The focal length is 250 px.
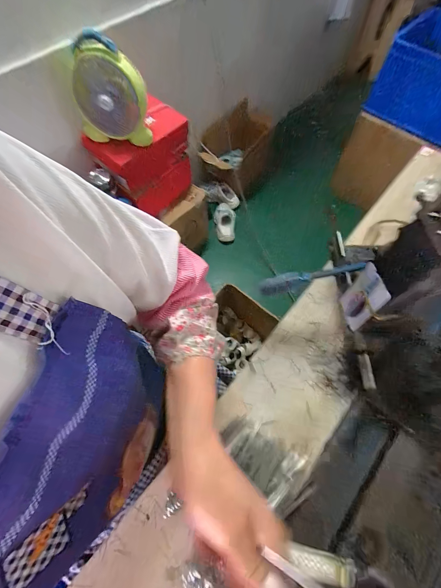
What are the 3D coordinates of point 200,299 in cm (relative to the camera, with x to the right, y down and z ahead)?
(-2.4, 0.8, 29.9)

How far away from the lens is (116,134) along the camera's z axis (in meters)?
0.893

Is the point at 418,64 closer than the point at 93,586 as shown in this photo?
No

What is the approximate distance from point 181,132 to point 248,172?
1.740ft

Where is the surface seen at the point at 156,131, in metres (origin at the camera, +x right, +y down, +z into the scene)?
(-0.288, -0.727, 1.181)

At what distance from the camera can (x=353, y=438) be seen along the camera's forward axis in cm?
34.1

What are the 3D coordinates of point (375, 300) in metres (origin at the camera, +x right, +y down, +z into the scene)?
(0.189, 0.010, 0.311)

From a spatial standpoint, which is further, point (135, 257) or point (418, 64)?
point (418, 64)

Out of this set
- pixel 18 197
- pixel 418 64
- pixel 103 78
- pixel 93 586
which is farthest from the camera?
pixel 418 64

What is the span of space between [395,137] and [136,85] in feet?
3.267

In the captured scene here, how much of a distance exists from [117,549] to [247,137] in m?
1.463

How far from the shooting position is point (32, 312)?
0.158 meters

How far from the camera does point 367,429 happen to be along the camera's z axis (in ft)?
1.100

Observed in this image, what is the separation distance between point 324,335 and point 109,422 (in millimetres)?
359

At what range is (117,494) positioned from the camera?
247 mm

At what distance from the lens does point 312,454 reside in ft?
1.141

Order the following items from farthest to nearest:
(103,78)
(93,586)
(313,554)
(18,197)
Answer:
(103,78) → (93,586) → (313,554) → (18,197)

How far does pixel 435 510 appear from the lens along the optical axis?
0.209 metres

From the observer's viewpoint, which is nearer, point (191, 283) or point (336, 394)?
point (191, 283)

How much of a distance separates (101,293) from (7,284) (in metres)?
0.063

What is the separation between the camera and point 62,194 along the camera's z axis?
0.174 meters

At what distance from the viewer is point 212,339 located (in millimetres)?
278

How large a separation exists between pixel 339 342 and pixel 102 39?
917 mm
